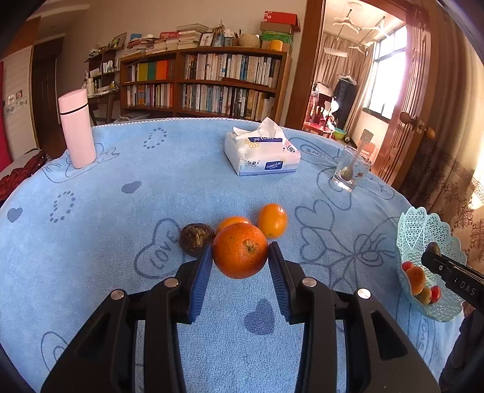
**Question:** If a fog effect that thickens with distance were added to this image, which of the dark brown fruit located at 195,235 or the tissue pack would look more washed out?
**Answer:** the tissue pack

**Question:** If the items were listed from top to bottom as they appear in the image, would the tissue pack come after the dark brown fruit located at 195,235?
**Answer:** no

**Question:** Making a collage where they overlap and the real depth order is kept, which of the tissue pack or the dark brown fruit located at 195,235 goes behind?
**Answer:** the tissue pack

